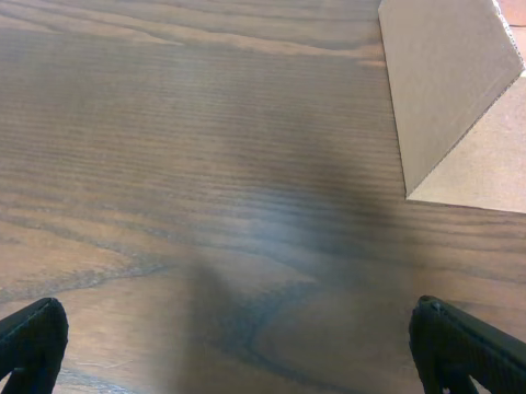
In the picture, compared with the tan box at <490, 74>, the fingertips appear lower.
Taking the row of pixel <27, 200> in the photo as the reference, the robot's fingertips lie below it.
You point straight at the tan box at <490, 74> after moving 108mm to the right and 56mm up.
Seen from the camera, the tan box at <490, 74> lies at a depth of 149mm.
